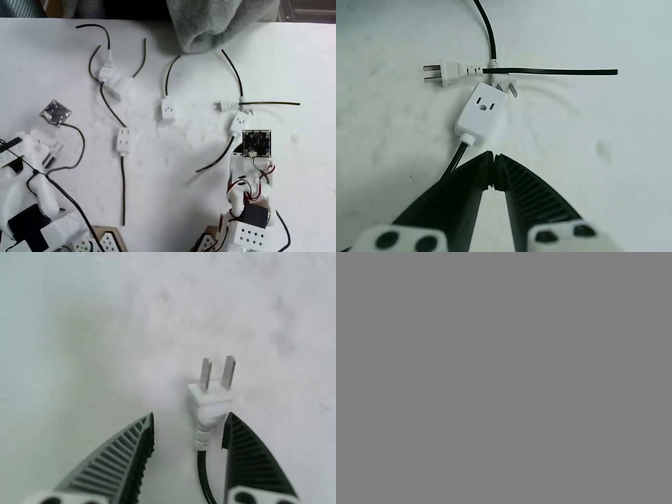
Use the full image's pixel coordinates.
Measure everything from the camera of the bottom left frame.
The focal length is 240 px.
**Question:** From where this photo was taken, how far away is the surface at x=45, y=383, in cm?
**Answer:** about 17.5 cm

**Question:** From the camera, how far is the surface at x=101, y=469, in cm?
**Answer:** about 9.1 cm

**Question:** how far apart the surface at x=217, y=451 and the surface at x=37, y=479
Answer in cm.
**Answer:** about 15.4 cm

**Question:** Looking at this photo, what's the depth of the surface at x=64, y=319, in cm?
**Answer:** about 15.9 cm

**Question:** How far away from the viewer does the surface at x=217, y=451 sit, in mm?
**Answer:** about 150 mm

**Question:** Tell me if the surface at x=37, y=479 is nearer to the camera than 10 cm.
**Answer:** no

